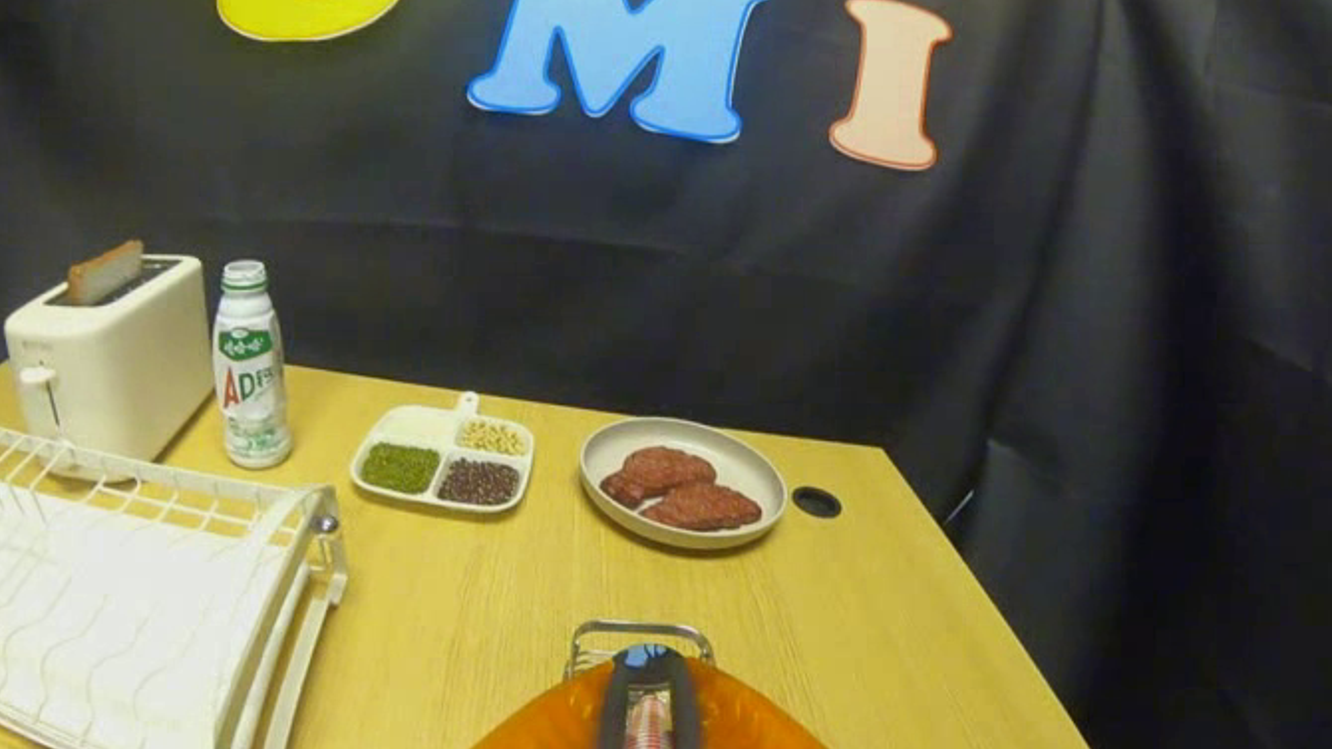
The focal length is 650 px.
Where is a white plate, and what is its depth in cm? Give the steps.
Pixel: (746, 469)
Endpoints: (580, 453), (782, 514)
Apparent size = √((782 - 580)² + (514 - 453)²) = 211 px
Actual size ≈ 19.3 cm
Depth = focal length × actual size / apparent size = 650 × 19.3 / 211 = 59.5 cm
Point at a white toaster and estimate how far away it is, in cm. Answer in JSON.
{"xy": [110, 360], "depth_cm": 35.5}
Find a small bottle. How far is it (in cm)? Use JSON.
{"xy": [241, 324], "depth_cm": 41.8}
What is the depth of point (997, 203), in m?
0.824
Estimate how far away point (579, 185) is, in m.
0.736
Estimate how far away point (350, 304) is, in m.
0.748
